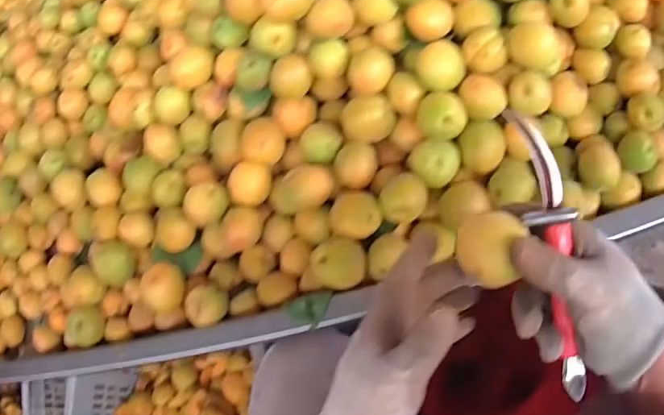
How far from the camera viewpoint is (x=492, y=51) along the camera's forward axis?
0.444m

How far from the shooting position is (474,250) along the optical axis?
286 mm

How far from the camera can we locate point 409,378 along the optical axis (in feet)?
0.900

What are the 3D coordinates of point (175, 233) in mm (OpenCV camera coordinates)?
(-168, 29, 513)

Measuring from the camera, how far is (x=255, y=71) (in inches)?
20.24

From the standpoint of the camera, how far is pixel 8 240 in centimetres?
60.1

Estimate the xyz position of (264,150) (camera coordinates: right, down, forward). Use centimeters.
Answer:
(-7.2, -5.9, 51.8)

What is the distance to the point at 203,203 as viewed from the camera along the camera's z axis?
51.3cm

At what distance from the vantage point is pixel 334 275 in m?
0.454

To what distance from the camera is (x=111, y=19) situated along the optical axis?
646 mm

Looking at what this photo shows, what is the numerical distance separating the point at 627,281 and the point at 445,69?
282 mm

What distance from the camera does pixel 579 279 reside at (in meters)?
0.255

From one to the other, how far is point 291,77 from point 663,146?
1.332ft

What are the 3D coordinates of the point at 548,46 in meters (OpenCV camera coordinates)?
(0.206, -0.155, 0.426)
